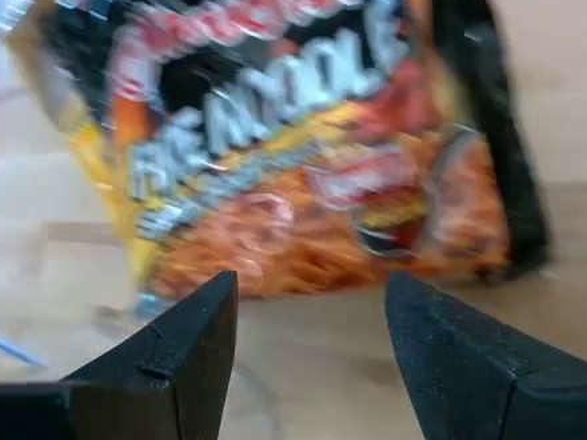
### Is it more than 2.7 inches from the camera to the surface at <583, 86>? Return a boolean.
true

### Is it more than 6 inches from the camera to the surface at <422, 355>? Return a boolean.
false

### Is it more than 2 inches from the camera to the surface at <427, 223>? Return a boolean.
true

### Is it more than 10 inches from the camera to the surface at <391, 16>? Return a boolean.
false

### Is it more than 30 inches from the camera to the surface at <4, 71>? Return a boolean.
false

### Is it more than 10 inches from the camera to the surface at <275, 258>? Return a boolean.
false

